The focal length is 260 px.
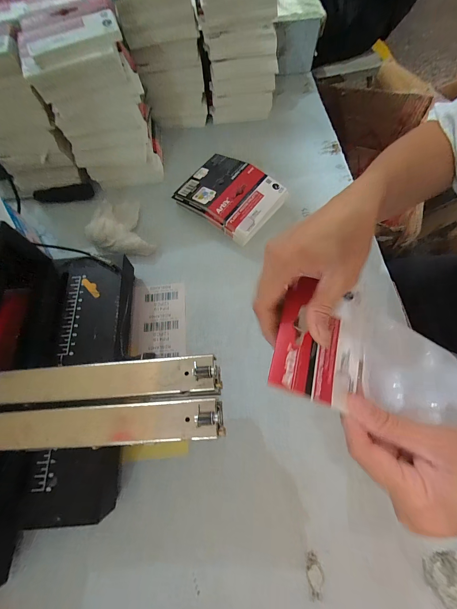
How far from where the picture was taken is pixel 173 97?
1.368 feet

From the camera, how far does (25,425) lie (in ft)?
0.613

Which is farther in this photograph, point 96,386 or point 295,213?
point 295,213

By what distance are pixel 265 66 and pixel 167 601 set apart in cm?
65.9

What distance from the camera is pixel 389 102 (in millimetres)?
667

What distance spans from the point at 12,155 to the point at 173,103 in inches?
10.09

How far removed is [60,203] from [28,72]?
0.537 ft

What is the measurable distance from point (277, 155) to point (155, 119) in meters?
0.216

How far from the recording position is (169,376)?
0.189 m

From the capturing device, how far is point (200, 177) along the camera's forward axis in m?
0.374

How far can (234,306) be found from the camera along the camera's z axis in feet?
1.082

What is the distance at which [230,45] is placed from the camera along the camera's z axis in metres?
0.369

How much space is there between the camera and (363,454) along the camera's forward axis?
6.80 inches

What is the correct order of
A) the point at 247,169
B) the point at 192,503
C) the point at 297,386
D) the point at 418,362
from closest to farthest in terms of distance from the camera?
the point at 297,386 → the point at 418,362 → the point at 192,503 → the point at 247,169

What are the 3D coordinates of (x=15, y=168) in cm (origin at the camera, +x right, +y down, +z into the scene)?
(-31.2, -19.9, 36.8)

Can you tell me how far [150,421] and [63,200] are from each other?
1.269ft

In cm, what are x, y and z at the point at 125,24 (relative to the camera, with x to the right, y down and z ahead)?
(-13.8, -37.3, 33.3)

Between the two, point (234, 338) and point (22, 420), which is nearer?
point (22, 420)

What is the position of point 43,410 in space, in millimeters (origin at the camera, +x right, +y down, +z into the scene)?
(-136, 77, 190)

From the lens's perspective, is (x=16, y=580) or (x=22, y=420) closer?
(x=22, y=420)

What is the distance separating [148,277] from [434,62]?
7.267ft

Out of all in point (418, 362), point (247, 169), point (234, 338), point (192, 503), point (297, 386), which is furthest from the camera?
point (247, 169)

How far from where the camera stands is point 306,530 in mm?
249
